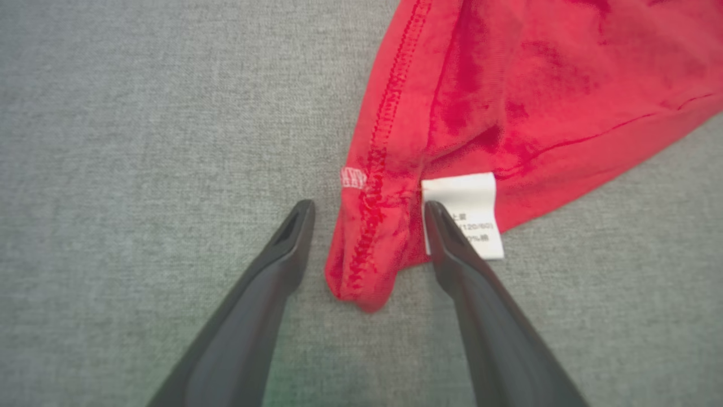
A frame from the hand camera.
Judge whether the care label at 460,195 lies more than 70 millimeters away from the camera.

yes

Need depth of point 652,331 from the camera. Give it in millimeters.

91 millimeters

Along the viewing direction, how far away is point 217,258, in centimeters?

8.9 centimeters

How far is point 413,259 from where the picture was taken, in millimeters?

92 millimeters

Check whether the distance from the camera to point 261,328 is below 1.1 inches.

no

